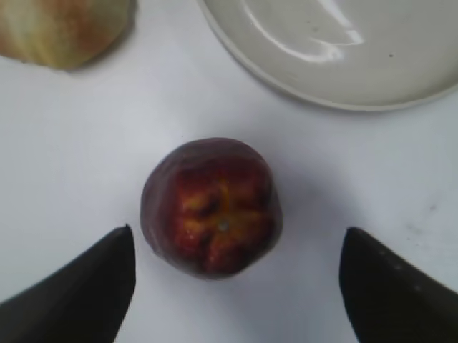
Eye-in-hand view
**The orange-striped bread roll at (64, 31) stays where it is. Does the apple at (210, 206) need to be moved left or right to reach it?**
Left

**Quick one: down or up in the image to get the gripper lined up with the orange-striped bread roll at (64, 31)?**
Up

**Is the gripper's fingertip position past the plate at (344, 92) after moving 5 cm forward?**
No

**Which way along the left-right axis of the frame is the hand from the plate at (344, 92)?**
Left

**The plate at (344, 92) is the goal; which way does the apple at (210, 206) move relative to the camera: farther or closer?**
Farther

